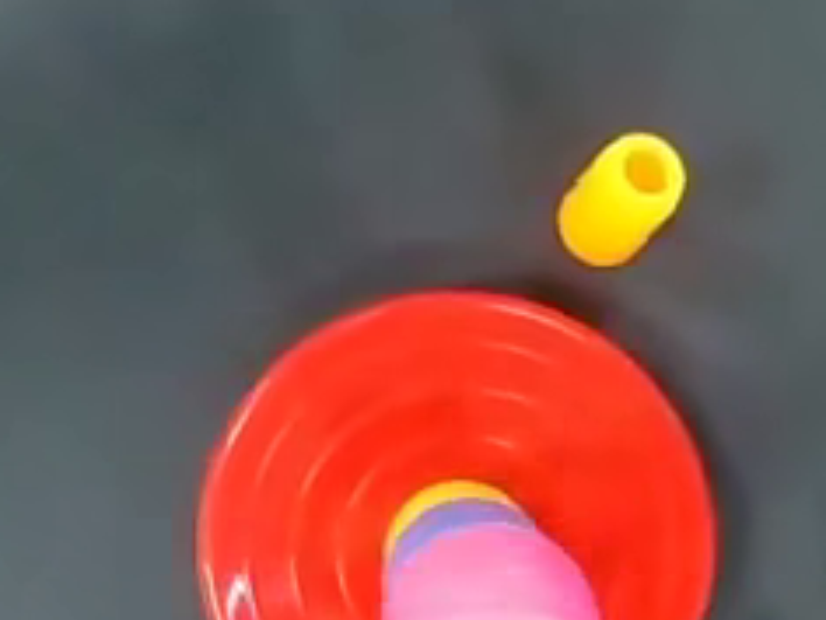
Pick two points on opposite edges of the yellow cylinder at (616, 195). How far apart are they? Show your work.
True size ≈ 2.8 cm
Endpoints: (588, 170), (656, 230)
Size in pixels = sqrt((656 - 588)^2 + (230 - 170)^2) = 91 px
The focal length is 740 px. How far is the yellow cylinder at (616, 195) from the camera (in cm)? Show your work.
Distance from the camera = focal length * true size / size in pixels = 740 * 2.8 / 91 = 22.8 cm
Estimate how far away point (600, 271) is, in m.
0.264
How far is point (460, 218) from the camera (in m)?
0.259
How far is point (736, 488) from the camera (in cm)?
26.4
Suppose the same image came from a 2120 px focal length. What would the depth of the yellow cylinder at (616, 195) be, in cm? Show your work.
Distance from the camera = focal length * true size / size in pixels = 2120 * 2.8 / 91 = 65.2 cm
